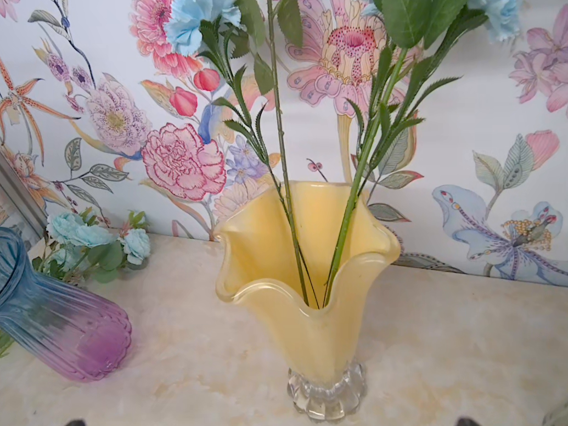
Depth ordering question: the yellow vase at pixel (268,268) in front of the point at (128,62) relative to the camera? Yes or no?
yes
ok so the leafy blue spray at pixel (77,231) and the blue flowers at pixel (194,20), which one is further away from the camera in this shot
the leafy blue spray
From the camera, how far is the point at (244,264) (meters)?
0.303 meters
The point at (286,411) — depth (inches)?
16.4 inches
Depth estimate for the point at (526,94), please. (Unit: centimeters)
37.9 centimeters
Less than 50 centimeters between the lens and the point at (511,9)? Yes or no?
yes
